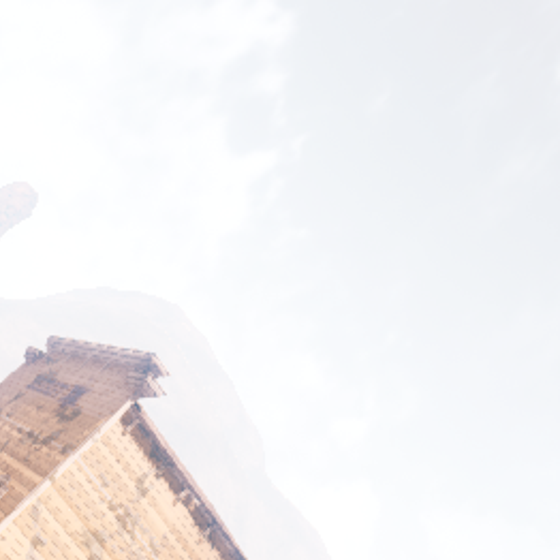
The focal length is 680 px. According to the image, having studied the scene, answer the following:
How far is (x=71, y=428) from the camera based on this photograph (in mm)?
20651

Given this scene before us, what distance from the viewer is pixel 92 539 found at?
19.5 metres

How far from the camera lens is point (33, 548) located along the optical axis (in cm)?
1841

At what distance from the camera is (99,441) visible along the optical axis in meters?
19.7

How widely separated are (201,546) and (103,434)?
5188mm

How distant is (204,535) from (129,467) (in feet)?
11.8

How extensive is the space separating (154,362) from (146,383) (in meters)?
1.13

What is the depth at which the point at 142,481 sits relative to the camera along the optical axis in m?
20.6

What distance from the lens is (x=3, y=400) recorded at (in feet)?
84.1

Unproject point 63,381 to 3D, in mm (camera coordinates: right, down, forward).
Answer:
(-8011, 3656, 24217)

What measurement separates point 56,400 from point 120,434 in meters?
4.19

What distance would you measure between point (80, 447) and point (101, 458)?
0.78 m

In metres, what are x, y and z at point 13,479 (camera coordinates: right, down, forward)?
(-7.95, 5.85, 19.66)

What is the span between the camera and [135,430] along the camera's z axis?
20.4 metres

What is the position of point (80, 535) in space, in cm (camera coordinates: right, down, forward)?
(-582, 723, 1928)

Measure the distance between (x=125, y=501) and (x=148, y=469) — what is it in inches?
44.6

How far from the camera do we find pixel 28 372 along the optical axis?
2685 cm

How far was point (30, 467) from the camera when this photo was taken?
19.8 meters
